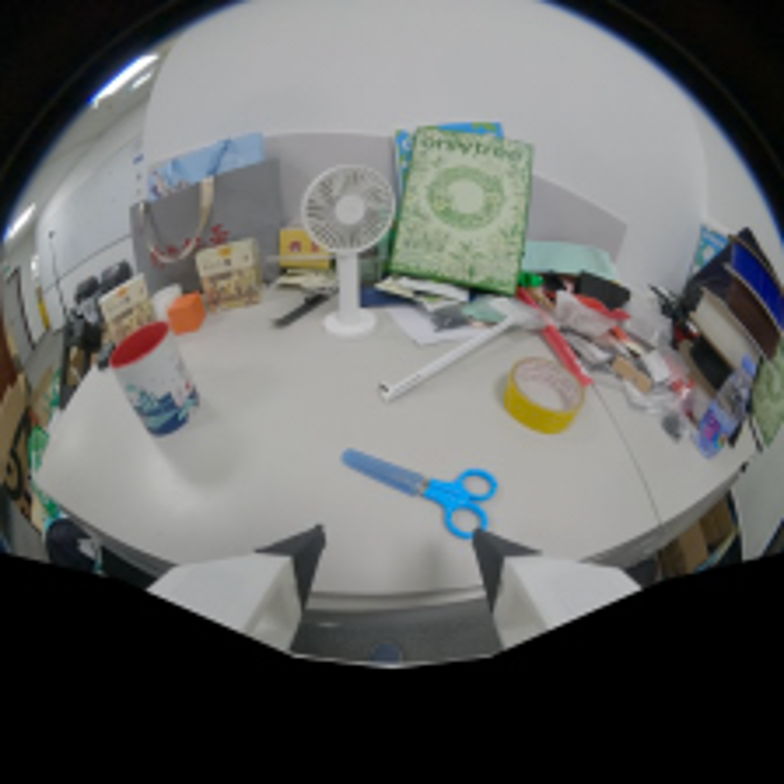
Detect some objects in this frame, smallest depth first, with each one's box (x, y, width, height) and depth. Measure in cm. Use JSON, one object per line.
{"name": "white cup", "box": [108, 322, 92, 116], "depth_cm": 21.0}
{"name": "blue scissors", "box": [343, 448, 154, 91], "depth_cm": 21.8}
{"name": "white desk fan", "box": [301, 164, 95, 176], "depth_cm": 28.7}
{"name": "yellow tape roll", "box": [504, 357, 80, 77], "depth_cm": 32.1}
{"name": "red pen", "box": [518, 287, 74, 98], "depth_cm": 38.3}
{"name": "white pen", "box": [378, 301, 164, 101], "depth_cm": 38.5}
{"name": "orange cube", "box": [168, 294, 38, 38], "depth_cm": 38.6}
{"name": "gray paper bag", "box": [130, 158, 154, 136], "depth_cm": 39.4}
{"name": "beige printed box", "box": [196, 238, 66, 74], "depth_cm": 41.2}
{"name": "black knife", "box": [273, 290, 63, 36], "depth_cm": 45.1}
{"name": "yellow box", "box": [280, 228, 49, 42], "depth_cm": 46.5}

